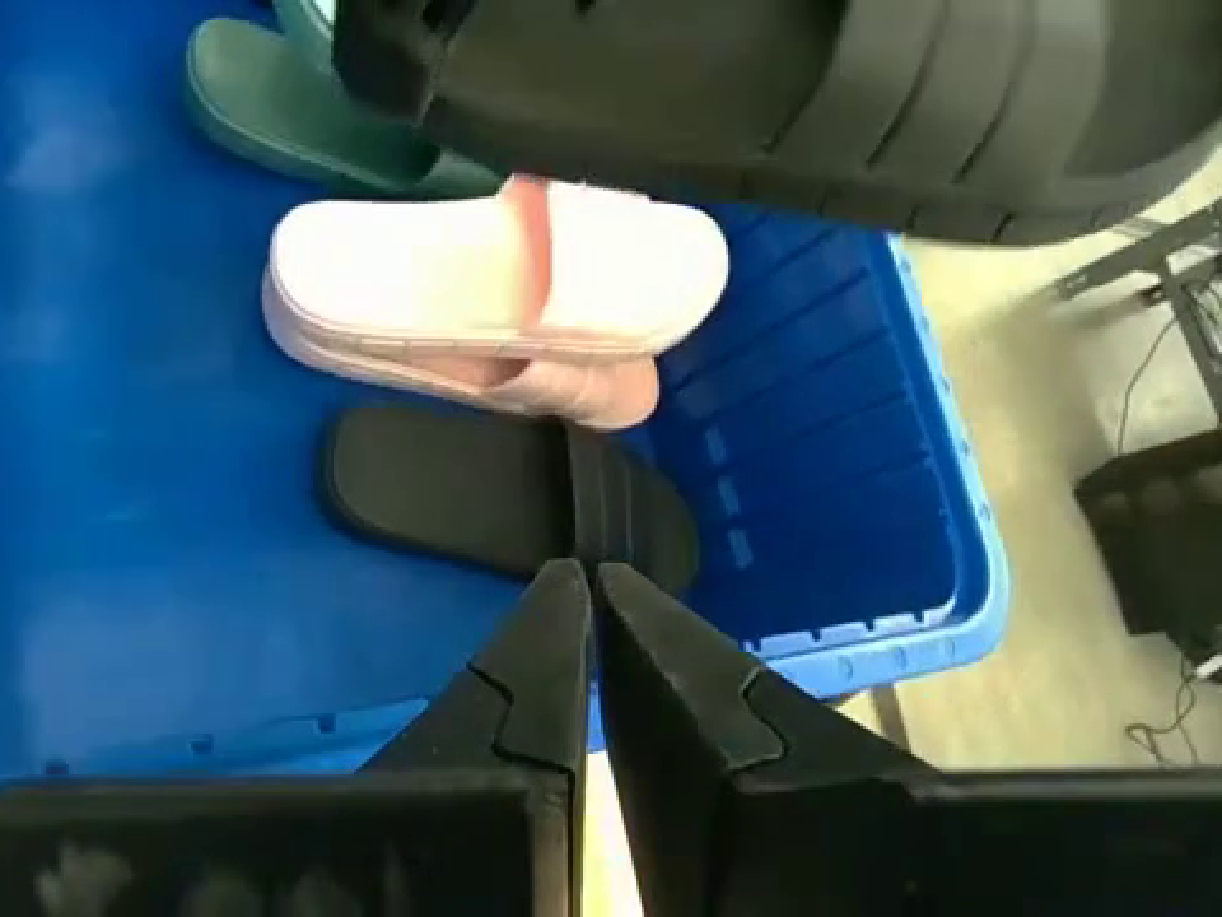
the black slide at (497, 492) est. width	0.090 meters.
